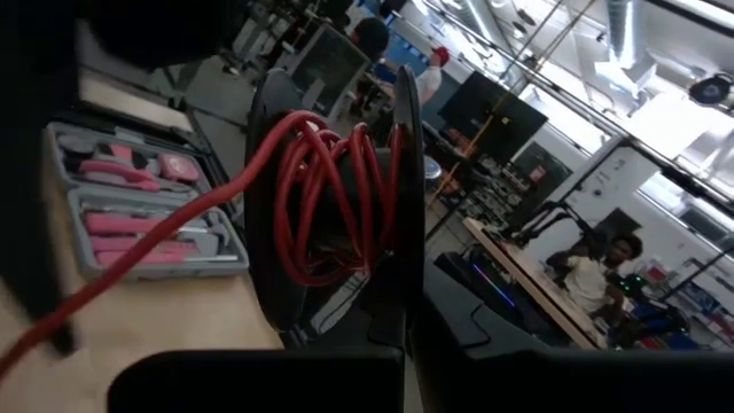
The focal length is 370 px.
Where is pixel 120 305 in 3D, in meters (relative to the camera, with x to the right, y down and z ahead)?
(-0.256, 0.100, 0.378)

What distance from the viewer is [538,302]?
2.07m

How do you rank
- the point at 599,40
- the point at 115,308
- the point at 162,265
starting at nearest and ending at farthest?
the point at 115,308 → the point at 162,265 → the point at 599,40

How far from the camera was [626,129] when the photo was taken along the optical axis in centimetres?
419.5

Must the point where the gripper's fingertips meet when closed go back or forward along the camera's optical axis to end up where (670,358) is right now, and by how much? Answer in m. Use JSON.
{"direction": "back", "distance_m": 0.074}

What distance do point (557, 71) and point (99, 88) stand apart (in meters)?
5.03

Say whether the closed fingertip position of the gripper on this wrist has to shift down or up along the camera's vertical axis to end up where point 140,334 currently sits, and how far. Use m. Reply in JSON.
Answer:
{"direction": "down", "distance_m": 0.108}

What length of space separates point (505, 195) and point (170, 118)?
4595 millimetres

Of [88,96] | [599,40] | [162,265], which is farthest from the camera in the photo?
[599,40]

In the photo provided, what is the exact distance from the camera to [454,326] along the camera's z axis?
65 mm

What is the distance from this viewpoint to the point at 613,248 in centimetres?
275.7

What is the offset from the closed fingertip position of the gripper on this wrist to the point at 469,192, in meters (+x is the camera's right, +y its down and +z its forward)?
(0.721, -0.137, 2.629)

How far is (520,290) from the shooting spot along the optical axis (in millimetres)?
2322

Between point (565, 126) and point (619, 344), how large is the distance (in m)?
3.13

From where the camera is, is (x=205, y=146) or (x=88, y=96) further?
(x=205, y=146)

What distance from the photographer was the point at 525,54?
4.55 meters

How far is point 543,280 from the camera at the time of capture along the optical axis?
2.37 meters

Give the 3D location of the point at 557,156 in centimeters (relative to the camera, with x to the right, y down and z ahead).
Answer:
(230.3, -63.3, 454.1)

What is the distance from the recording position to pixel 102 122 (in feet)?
1.80

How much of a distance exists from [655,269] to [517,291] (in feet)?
7.90

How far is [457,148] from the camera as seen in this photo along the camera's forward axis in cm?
258.3

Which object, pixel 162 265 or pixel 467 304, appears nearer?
pixel 467 304

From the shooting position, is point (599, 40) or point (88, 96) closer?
point (88, 96)

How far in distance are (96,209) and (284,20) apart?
3.66 m

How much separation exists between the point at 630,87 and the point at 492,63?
1.55 m

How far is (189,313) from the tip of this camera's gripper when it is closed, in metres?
0.40

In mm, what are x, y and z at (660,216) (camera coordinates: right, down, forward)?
(2913, 81, 3700)
